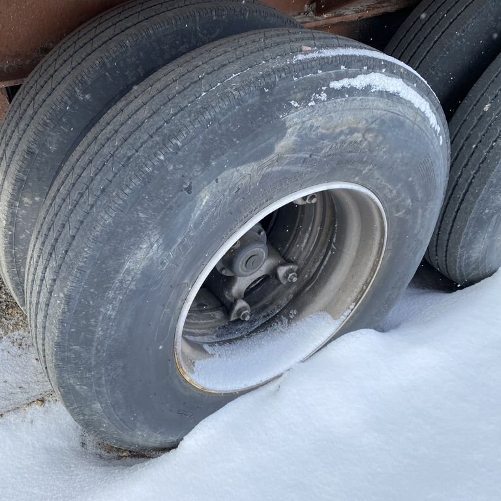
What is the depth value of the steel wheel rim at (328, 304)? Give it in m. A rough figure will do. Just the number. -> 1.79
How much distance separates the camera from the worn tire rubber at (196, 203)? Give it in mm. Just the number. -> 1328
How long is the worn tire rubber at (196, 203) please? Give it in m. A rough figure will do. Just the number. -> 0.86
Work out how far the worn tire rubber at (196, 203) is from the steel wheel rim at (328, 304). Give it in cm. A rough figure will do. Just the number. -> 60
